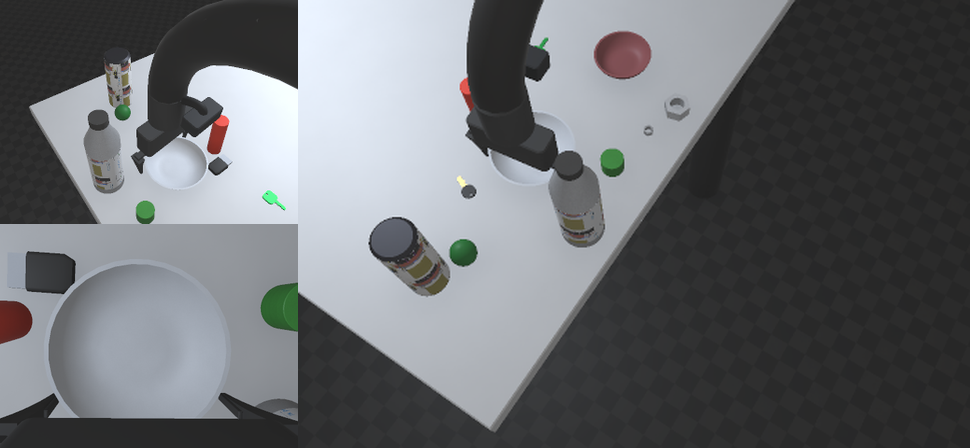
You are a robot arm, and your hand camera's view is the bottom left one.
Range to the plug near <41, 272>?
13.7cm
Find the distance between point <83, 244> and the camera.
14.7cm
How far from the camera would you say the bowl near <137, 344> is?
15.7cm
